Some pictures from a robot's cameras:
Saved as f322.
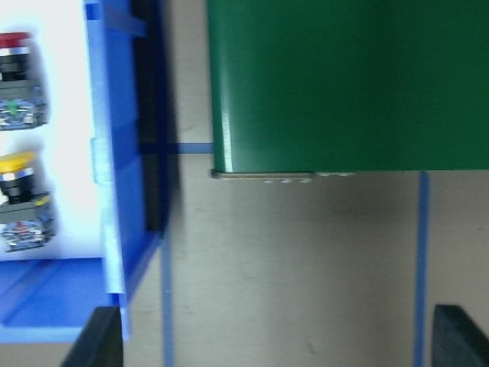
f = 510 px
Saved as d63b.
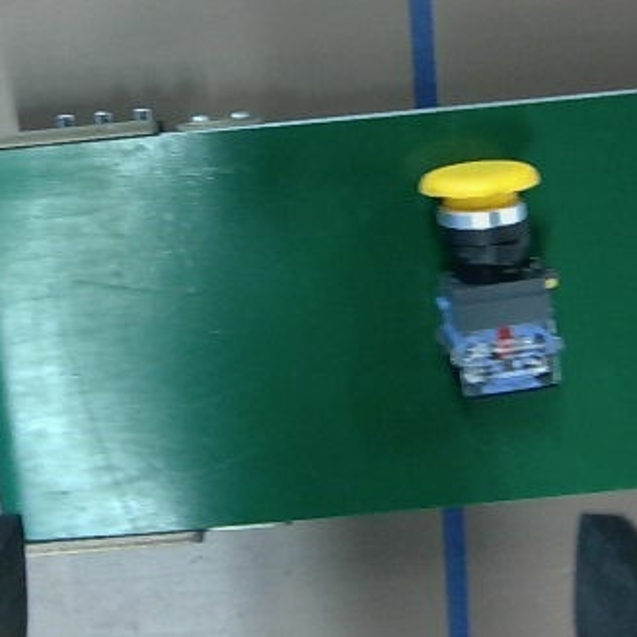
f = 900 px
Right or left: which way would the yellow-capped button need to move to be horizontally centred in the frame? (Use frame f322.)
right
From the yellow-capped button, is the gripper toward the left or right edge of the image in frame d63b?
left
